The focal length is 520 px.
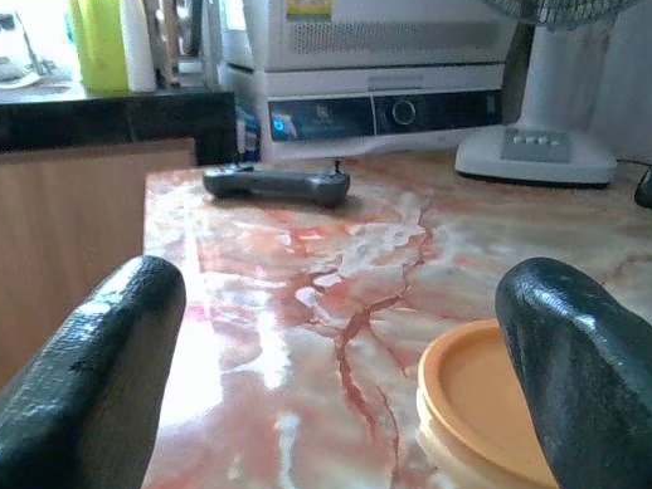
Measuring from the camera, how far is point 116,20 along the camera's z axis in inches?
40.45

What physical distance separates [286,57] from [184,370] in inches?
30.36

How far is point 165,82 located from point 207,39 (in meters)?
0.126

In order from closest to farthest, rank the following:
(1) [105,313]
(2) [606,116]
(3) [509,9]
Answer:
(1) [105,313], (3) [509,9], (2) [606,116]

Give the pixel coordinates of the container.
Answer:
(507, 429)

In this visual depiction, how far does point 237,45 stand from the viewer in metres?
1.079

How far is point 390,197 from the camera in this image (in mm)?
693

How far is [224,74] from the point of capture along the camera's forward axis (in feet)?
3.680

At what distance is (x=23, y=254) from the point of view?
103.3 cm

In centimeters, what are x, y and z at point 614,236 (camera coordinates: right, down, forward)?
(31.3, -0.8, 56.6)

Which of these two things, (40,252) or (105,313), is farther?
(40,252)

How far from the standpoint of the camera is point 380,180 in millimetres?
785

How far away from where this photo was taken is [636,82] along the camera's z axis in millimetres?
894

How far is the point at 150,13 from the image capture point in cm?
105.0

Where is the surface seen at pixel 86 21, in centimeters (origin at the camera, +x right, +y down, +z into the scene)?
(-47.9, -44.5, 102.0)

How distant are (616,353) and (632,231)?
593 millimetres

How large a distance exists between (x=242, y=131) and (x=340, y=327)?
77.3 cm

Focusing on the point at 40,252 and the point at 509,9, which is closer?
the point at 509,9
